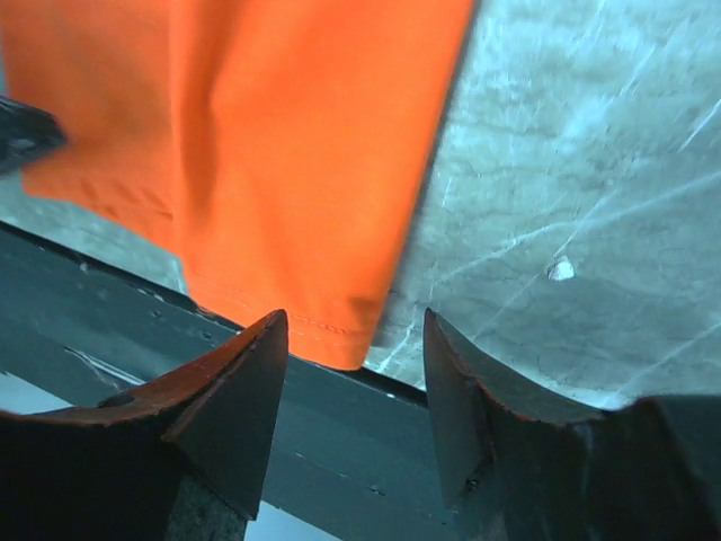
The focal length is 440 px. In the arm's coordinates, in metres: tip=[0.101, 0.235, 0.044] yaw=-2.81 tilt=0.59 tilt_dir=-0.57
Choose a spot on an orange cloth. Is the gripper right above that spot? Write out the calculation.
Orange cloth: pixel (254, 134)
Where the gripper would land: (382, 290)
Offset right in the picture ≈ -0.048 m
Offset up in the picture ≈ 0.057 m
Picture right, in the arm's axes = (cos(yaw), sin(yaw)) = (cos(-2.81), sin(-2.81)) = (-0.946, -0.326)
Picture up, in the arm's axes = (-sin(yaw), cos(yaw)) = (0.326, -0.946)
Move = offset right × picture right + offset up × picture up = -0.048 × (-0.946, -0.326) + 0.057 × (0.326, -0.946) = (0.064, -0.038) m
Target = tip + move = (0.101, 0.235) + (0.064, -0.038) = (0.165, 0.197) m
Distance to move = √(0.064² + (-0.038)²) = 0.074 m
Lined up (within 0.02 m)? 0.074 ≥ 0.02, so no
